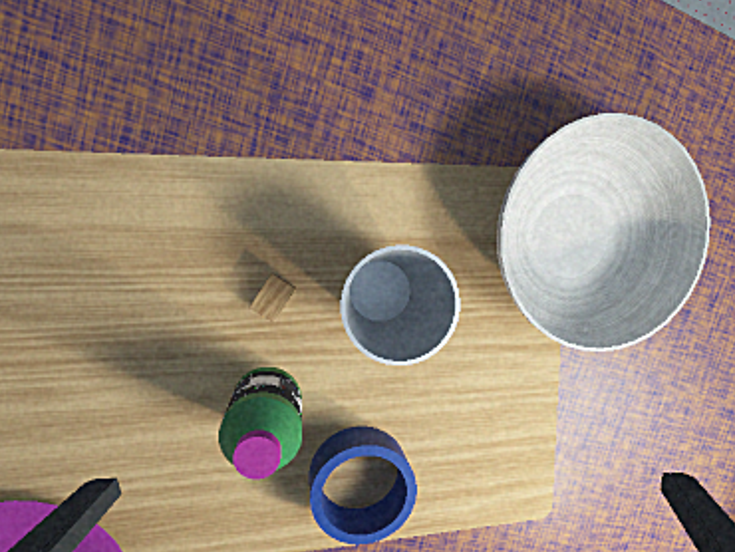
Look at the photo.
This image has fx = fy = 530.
Which way is the block from the fingertips, left or right, and how far? Roughly is fine. Tell me briefly. It comes to 128mm to the left.
Sideways move to line up with the bottle, please. Roughly is fine. Tell me briefly. 111mm to the left, approximately.
how far in front of the tool tip is the bottle, along the approach
Roughly is fine. Tell me briefly. 233mm along the approach axis.
From the jaws, how far left or right is the roll of tape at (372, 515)? Roughly is fine. Tell me briefly. Approximately 51mm to the left.
Q: lateral offset of the surface at (465, 340) from the end effector's fingertips. Roughly is fine. Tell me briefly. 38mm to the right, more or less.
Do you need to move left to be aligned with the surface at (149, 473)? Yes
